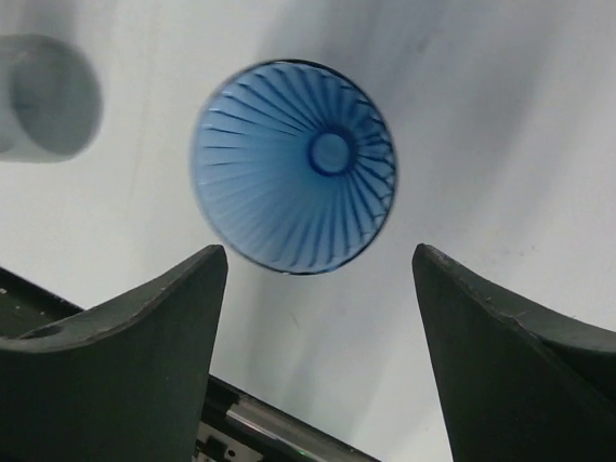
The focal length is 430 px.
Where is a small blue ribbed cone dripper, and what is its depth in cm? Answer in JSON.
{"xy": [293, 163], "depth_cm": 24.3}
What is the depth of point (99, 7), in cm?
28.5
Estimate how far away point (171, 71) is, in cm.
28.0
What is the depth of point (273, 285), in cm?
29.5
